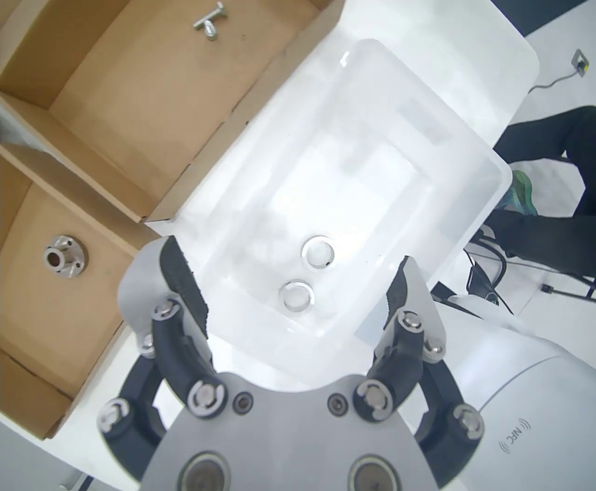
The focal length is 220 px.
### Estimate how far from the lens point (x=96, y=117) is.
25.0 cm

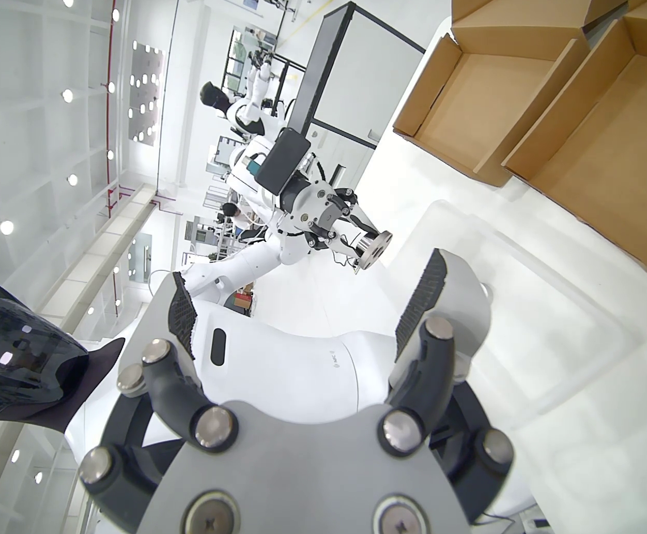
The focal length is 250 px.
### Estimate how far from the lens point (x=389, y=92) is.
92.1 cm

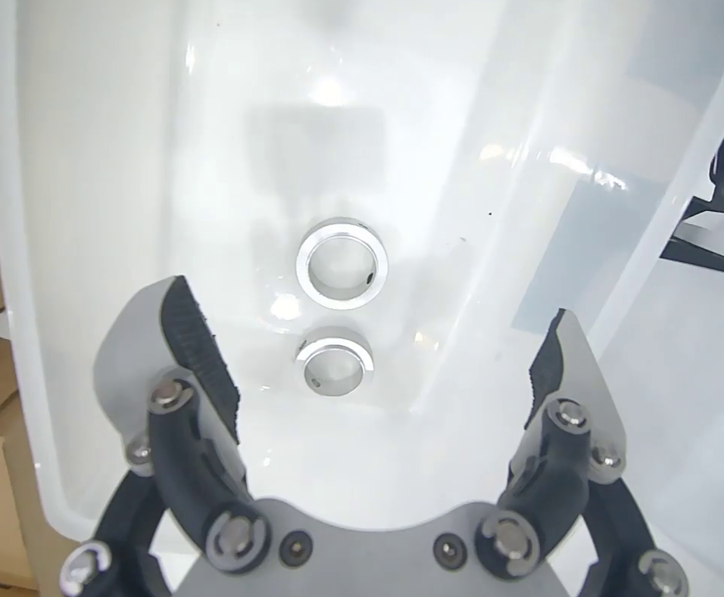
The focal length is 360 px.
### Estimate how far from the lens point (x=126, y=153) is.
17.6 cm

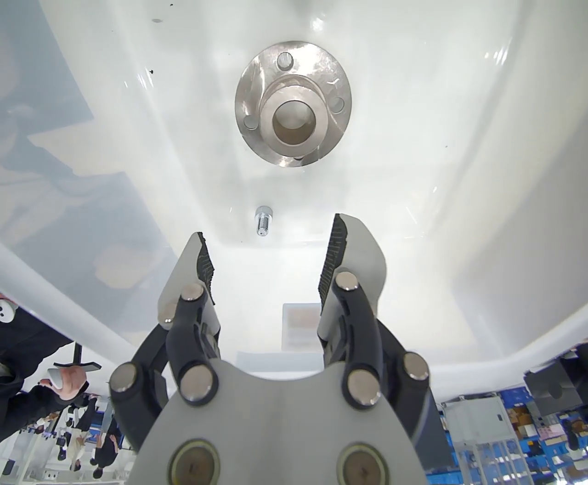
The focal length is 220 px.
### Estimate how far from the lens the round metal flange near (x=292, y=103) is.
9.3 cm

